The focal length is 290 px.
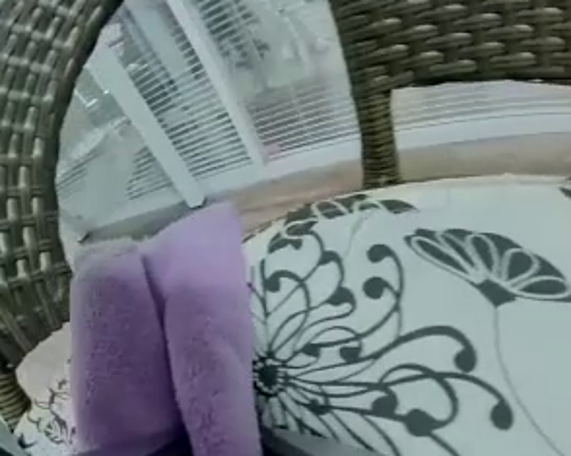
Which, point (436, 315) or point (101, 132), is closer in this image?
point (436, 315)

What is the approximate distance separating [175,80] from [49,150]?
848mm

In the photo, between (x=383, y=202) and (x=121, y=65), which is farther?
(x=121, y=65)

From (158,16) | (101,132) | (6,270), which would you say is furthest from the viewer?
(101,132)

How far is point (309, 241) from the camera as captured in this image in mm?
145

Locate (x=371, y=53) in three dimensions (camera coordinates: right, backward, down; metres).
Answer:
(0.050, -0.160, -0.098)

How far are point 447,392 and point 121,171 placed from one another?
119.1cm

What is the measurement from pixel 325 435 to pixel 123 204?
1.262 meters

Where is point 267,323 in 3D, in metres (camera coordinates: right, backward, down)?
(-0.007, -0.122, 0.041)

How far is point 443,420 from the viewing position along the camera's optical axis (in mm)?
75

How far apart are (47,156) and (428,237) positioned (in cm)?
20.7

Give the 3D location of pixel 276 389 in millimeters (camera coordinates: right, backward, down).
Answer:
(-2, -100, 60)

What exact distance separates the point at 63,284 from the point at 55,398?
70 millimetres

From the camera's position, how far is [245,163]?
101.1cm

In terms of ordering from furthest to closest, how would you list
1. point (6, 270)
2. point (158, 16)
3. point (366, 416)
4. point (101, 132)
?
point (101, 132), point (158, 16), point (6, 270), point (366, 416)

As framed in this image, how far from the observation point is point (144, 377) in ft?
0.296

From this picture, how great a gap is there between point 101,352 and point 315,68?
91.0cm

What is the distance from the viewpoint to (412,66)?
0.157m

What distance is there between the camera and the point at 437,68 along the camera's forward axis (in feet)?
0.498

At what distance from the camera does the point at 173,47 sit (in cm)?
79.6

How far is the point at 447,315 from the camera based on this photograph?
0.101 meters

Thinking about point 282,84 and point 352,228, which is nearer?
point 352,228

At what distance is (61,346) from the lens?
13.3cm
